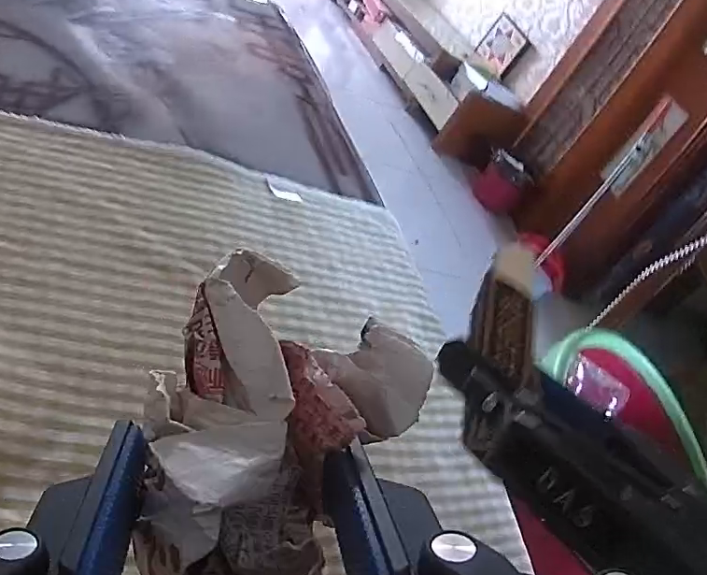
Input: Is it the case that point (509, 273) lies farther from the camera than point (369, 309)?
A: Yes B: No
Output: B
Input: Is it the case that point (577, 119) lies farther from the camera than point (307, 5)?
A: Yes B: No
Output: B
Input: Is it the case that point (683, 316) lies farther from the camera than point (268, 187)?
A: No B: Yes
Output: B
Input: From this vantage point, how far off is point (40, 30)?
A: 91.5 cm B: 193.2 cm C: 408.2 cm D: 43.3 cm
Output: D
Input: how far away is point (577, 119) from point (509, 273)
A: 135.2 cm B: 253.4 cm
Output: B
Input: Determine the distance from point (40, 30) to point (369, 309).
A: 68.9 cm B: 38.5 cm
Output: B
